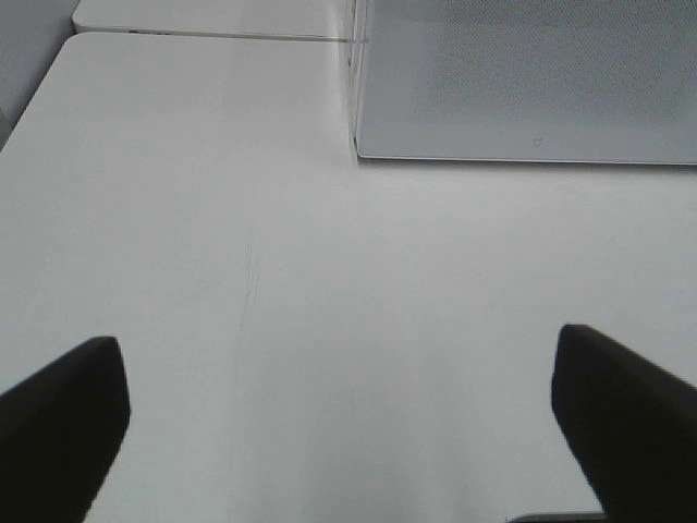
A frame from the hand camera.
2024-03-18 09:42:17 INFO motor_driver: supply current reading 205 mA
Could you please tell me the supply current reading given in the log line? It is 205 mA.
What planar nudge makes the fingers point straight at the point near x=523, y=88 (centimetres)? Right 16.2 cm and up 2.6 cm
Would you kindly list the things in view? In view are a pale flat surface, a grey panel with a fine mesh-like pattern, two gripper fingers, and part of a dark-edged object at the bottom.
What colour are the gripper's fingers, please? The gripper's fingers are black.
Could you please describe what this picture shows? It shows a mostly bare, pale, smooth surface with a grey panel at the top right and two dark gripper fingers reaching in from the lower corners.
